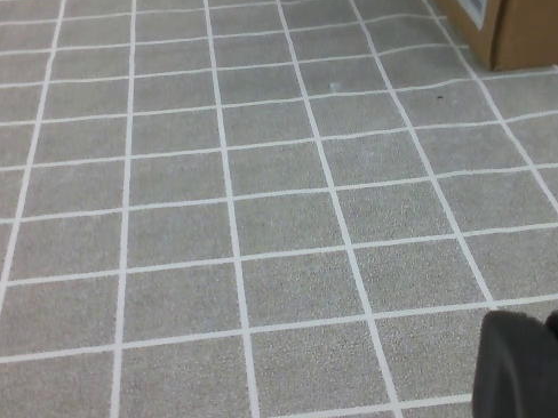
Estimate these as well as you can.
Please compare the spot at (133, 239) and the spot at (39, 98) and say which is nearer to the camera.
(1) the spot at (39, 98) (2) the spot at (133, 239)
2

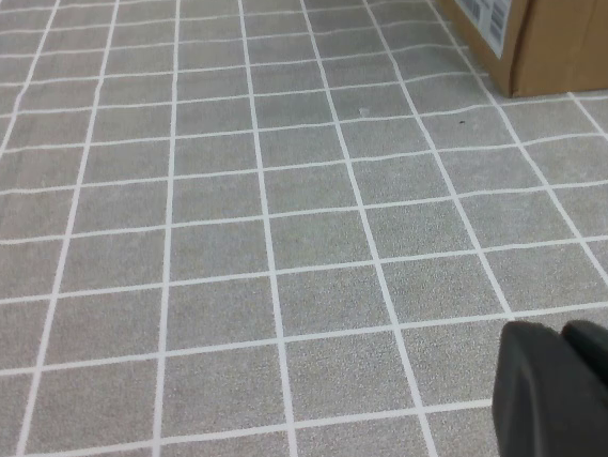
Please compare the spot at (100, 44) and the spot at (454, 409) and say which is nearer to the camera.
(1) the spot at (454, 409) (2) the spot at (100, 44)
1

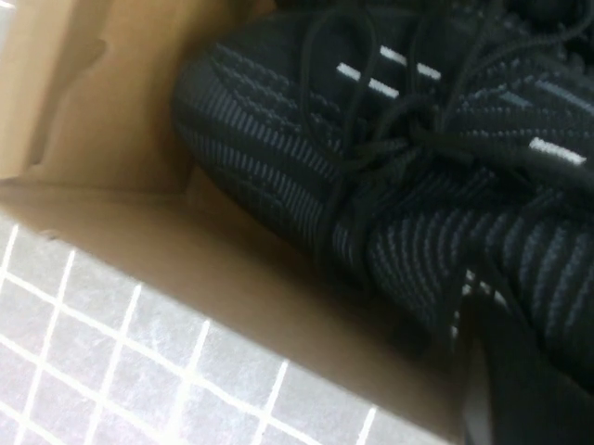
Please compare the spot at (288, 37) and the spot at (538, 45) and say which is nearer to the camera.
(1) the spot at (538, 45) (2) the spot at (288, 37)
1

